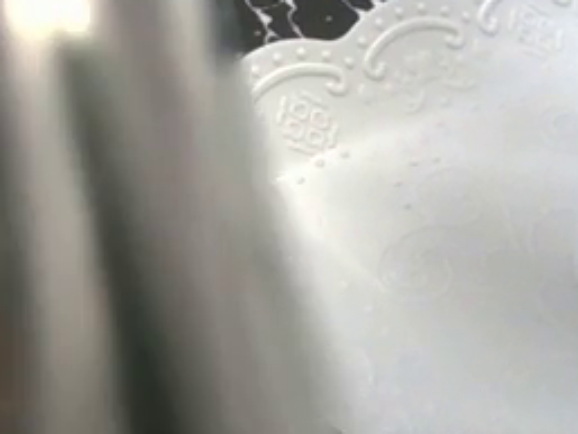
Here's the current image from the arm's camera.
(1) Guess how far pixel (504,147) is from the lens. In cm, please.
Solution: Around 27.1 cm.
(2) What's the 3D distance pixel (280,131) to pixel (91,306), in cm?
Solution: roughly 17.8 cm
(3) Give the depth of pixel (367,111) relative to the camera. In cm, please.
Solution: It's roughly 27.0 cm from the lens.
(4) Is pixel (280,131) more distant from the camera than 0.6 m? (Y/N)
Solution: N
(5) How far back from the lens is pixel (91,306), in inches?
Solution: The camera is 3.3 in from pixel (91,306).
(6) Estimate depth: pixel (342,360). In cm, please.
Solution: About 22.2 cm.
